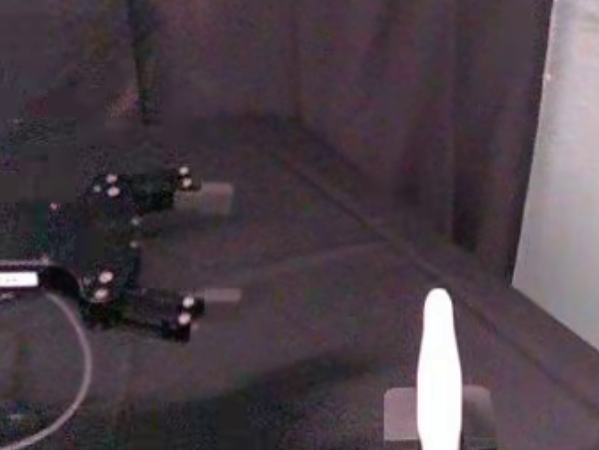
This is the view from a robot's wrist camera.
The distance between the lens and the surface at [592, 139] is 82.3 centimetres.
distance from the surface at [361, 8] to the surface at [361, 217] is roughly 31.4 centimetres
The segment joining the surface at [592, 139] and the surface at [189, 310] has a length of 63.1 centimetres.
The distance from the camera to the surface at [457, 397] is 14.3 centimetres.
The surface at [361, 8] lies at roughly 83.9 centimetres from the camera.
